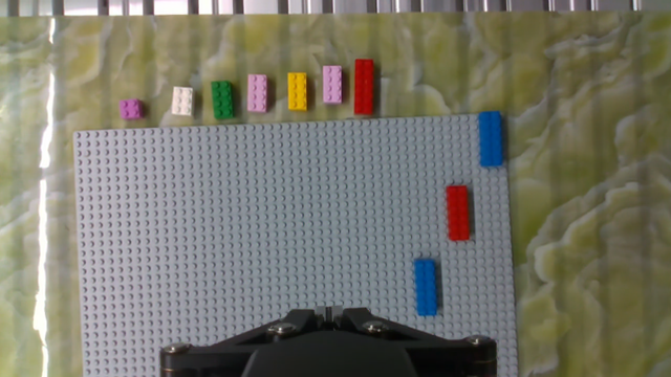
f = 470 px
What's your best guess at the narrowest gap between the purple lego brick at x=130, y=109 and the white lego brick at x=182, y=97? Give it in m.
0.027

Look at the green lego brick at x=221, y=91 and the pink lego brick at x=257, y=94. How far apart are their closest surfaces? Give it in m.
0.013

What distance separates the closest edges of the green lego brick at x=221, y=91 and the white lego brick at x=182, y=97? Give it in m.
0.016

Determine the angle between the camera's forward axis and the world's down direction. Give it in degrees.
1

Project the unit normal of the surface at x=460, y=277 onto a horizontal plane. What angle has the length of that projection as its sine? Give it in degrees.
1

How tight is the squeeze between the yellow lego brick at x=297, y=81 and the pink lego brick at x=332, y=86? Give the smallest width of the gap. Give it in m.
0.015

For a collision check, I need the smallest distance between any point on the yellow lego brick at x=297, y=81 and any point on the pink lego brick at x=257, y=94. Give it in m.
0.018

